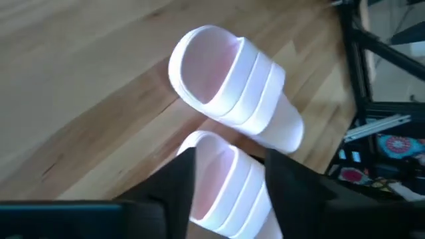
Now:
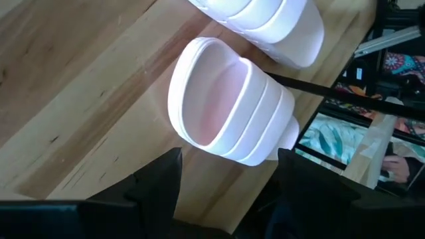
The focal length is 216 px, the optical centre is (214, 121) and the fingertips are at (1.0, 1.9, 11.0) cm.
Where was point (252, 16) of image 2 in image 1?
[236, 116]
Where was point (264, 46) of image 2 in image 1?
[251, 136]
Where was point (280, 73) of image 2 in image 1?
[270, 157]
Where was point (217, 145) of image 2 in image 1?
[209, 220]
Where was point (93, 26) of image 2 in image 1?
[122, 124]
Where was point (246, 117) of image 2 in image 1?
[234, 196]
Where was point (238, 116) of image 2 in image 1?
[227, 195]
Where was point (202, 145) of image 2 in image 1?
[196, 219]
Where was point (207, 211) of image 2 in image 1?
out of view
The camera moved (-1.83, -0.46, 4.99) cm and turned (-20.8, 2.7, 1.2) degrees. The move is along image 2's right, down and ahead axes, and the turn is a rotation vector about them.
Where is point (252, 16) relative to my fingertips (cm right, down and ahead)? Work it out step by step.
Match in image 1: (236, 116)
Lens distortion: small
Without the rotation = (236, 116) rotated by (20.8, -2.7, -1.2) degrees = (226, 33)
Disparity in x = 226 − 252 = -26 px
Pixels from centre = 226 − 214 = 12 px
Depth = (focal length × move right − pixels from centre × move ahead) ÷ disparity = (216 × (-1.83) − 12 × 4.99) ÷ (-26) = (-395.28 − 59.88) ÷ (-26) = -455.16 ÷ (-26) = 17.5 cm
Right of the camera ≈ 3.2 cm
Down from the camera ≈ -8.6 cm
From the fingertips = (right, down, depth) − fingertips = (3.2, -8.6, 17.5) − (1.0, 1.9, 11.0) = (2.2, -10.5, 6.5) cm
Between the fingers? no
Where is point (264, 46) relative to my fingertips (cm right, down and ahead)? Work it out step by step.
Match in image 1: (251, 136)
Lens distortion: small
Without the rotation = (251, 136) rotated by (20.8, -2.7, -1.2) degrees = (241, 55)
Disparity in x = 241 − 264 = -23 px
Pixels from centre = 241 − 214 = 27 px
Depth = (focal length × move right − pixels from centre × move ahead) ÷ disparity = (216 × (-1.83) − 27 × 4.99) ÷ (-23) = (-395.28 − 134.73) ÷ (-23) = -530.01 ÷ (-23) = 23.0 cm
Right of the camera = (x − centre x) × depth ÷ focal length = (264 − 214) × 23.0 ÷ 216 = 5.3 cm
Down from the camera = (y − centre y) × depth ÷ focal length = (46 − 121) × 23.0 ÷ 216 = -8.0 cm
From the fingertips = (right, down, depth) − fingertips = (5.3, -8.0, 23.0) − (1.0, 1.9, 11.0) = (4.3, -9.9, 12.0) cm
Between the fingers? no
